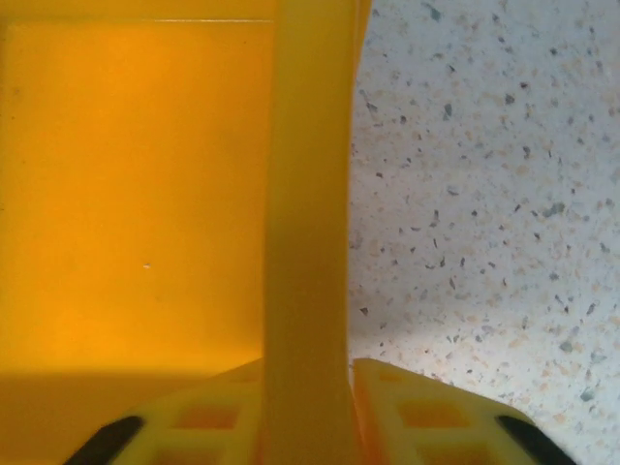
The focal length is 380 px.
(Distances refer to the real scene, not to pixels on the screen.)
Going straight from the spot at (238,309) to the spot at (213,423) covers 4.9 cm.
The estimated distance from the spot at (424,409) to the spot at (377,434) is 1.2 cm.
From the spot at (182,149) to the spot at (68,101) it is 4.0 cm.
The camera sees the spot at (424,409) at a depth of 6.9 cm.
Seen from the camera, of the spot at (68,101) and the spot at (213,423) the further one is the spot at (68,101).
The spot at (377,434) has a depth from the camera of 6.2 cm.
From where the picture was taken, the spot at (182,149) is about 11.9 cm away.
